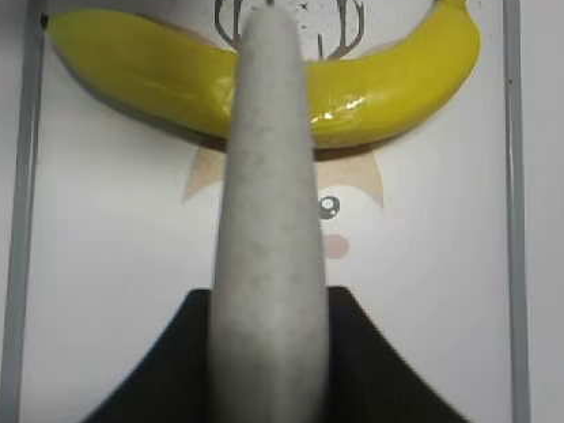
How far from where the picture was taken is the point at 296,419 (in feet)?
0.271

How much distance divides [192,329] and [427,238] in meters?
0.209

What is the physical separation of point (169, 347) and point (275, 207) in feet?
0.082

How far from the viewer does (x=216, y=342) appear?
91 millimetres

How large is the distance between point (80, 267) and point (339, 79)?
0.132m

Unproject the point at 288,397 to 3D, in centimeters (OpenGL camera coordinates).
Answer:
(0.1, -2.3, -8.4)

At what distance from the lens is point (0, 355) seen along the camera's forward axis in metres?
0.276

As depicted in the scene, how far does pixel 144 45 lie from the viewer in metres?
0.261

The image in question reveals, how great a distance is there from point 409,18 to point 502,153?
0.074 m

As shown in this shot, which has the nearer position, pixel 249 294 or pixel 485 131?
pixel 249 294

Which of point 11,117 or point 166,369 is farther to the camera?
point 11,117

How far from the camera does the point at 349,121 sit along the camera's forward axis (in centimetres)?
26.8

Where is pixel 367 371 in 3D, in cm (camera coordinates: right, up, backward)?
(1.1, -2.1, -8.9)

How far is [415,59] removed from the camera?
275 millimetres

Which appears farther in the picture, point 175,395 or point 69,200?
point 69,200

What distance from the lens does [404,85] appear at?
10.65 inches

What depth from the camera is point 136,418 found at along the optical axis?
7.8cm
